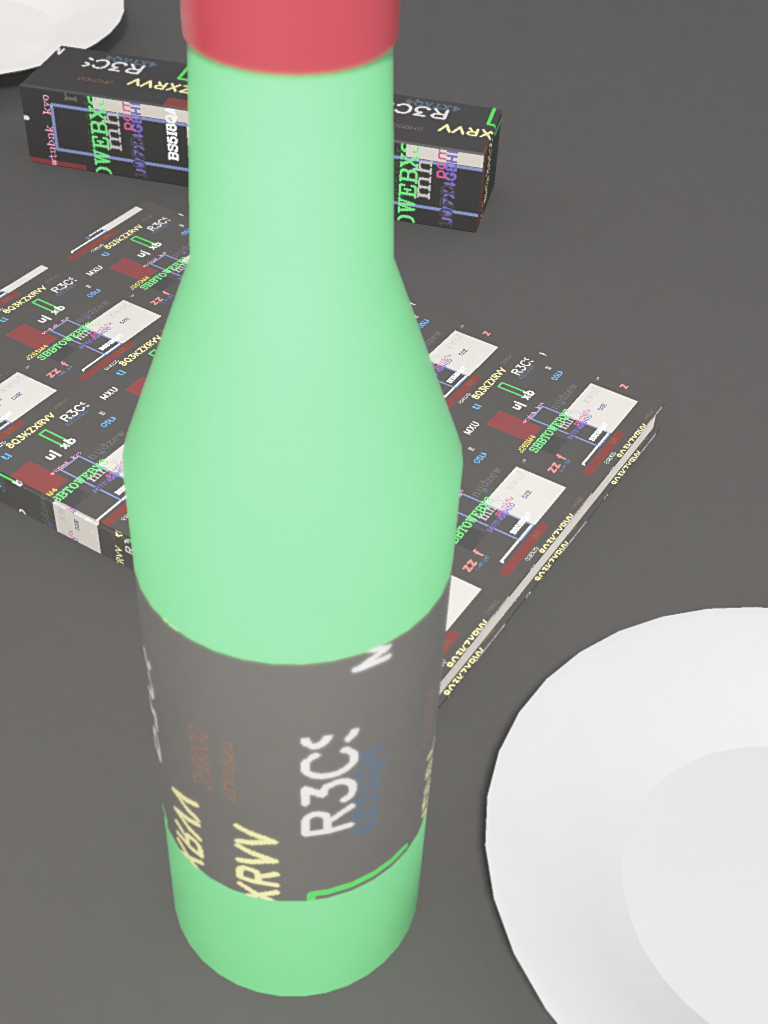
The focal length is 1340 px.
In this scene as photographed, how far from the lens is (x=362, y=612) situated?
8.91 inches

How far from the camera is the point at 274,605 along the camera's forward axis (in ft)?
0.725

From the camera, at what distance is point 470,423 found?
0.447m

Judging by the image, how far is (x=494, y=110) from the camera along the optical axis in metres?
0.567

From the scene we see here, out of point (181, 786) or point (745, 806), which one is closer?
point (181, 786)

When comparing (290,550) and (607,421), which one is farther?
(607,421)

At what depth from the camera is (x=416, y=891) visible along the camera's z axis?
318 mm

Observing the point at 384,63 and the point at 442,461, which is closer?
the point at 384,63

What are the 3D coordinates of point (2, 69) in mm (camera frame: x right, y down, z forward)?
(-178, -207, 626)

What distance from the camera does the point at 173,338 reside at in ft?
0.698

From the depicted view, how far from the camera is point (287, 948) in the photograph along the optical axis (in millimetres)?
294

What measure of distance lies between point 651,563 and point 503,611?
0.179 feet

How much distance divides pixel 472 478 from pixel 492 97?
0.304 meters

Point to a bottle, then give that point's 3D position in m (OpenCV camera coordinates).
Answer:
(292,508), at (-0.014, -0.001, 0.211)

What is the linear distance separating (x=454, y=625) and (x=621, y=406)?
12.0cm

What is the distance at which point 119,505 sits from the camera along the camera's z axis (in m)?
0.410

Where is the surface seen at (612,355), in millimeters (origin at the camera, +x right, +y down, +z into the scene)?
(85, -58, 501)

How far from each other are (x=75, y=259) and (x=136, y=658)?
196 mm
